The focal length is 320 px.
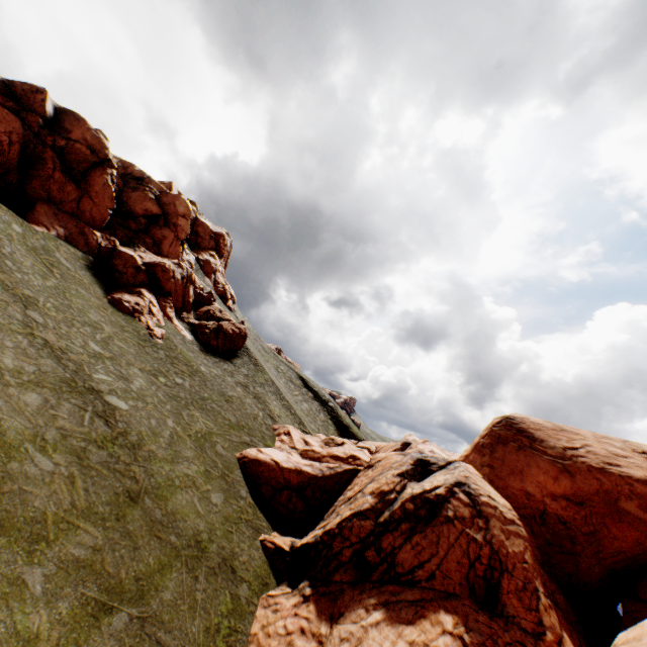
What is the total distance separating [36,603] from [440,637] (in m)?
14.4

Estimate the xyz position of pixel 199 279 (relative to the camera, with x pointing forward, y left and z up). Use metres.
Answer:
(50.66, 19.39, 6.89)

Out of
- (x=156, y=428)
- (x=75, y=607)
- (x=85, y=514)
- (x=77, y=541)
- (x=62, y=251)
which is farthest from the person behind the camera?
(x=62, y=251)

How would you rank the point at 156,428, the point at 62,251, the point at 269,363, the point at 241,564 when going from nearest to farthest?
the point at 241,564 < the point at 156,428 < the point at 62,251 < the point at 269,363

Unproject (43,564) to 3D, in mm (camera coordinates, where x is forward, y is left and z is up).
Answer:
(11242, 9714, -8379)

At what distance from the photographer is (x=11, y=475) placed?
481 inches

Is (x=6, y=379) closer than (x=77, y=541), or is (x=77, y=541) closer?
(x=77, y=541)

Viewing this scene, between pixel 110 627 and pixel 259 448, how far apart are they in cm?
1577

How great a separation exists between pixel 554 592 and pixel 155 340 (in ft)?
107

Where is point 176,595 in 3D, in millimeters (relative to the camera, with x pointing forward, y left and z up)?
(13938, 6337, -11738)

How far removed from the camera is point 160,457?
19234mm

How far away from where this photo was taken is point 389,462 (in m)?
23.0

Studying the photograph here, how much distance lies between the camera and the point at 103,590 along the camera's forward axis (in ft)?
39.7

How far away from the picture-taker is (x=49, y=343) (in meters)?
18.7

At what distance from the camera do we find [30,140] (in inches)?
1112

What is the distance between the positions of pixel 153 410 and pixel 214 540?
9470 mm

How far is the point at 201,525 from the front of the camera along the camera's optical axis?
17.7 metres

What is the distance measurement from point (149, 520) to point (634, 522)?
24.0m

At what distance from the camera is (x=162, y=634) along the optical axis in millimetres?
12430

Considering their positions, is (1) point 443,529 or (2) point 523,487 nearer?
(1) point 443,529

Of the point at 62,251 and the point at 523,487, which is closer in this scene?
the point at 523,487

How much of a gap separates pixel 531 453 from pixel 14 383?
2729 centimetres

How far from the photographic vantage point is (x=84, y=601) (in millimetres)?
11469
